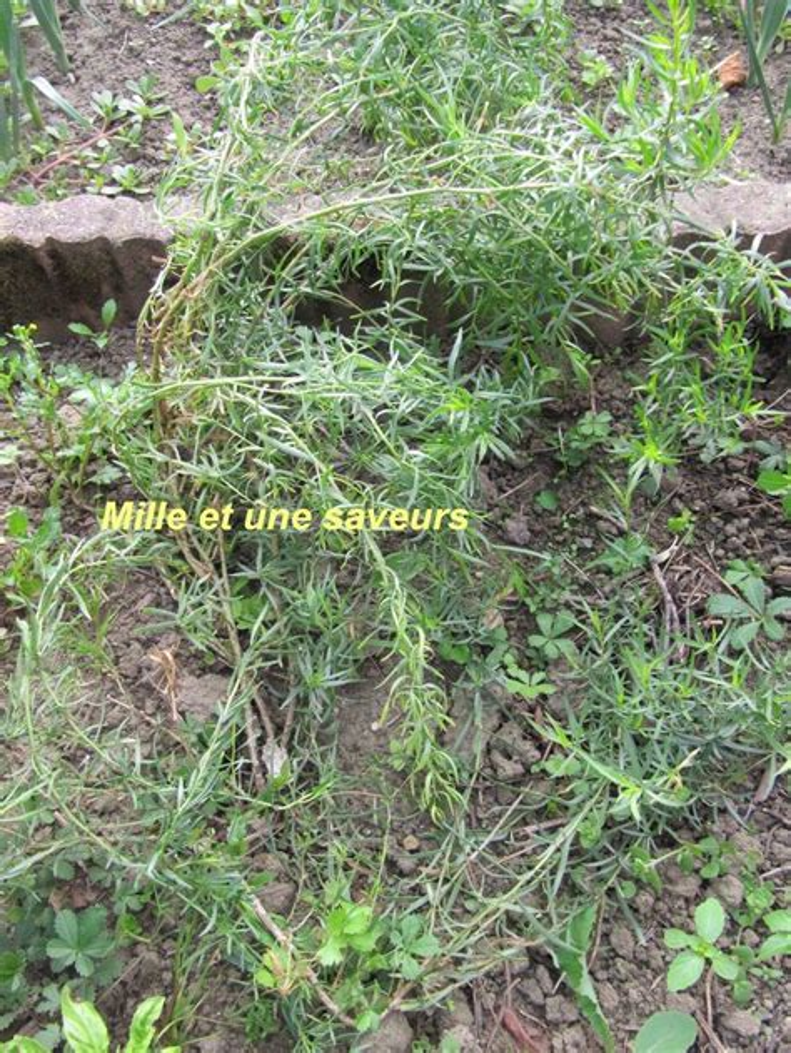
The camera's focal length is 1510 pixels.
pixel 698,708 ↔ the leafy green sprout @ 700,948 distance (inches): 6.0
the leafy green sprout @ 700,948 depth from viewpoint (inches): 37.0
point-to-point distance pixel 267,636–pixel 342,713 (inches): 3.7
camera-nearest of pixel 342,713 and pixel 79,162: pixel 342,713
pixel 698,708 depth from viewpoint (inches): 39.2
